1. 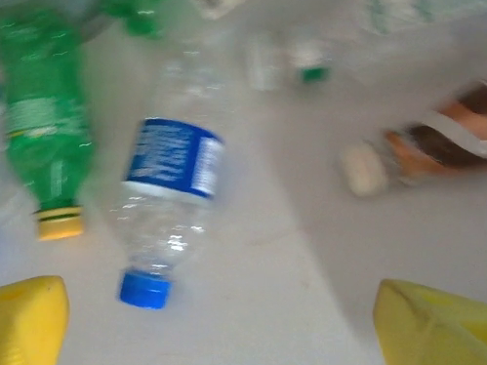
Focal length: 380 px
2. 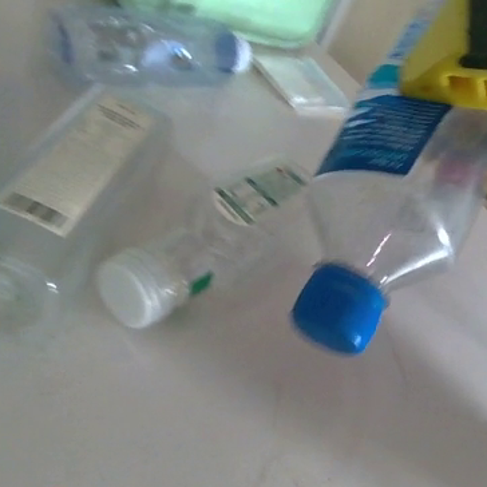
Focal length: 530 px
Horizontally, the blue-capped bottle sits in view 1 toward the left.
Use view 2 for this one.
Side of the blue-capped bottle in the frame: right.
